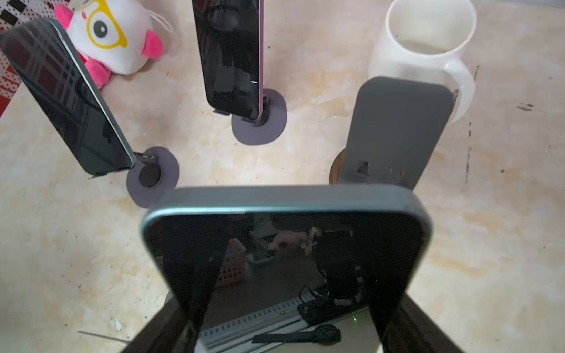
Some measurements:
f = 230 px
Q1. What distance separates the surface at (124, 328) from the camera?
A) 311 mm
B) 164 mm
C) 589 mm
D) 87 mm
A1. A) 311 mm

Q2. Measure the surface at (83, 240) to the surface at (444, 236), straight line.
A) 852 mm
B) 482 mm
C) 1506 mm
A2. B) 482 mm

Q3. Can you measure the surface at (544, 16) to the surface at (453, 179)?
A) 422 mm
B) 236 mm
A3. B) 236 mm

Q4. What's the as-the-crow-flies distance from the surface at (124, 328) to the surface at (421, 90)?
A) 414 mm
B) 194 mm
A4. A) 414 mm

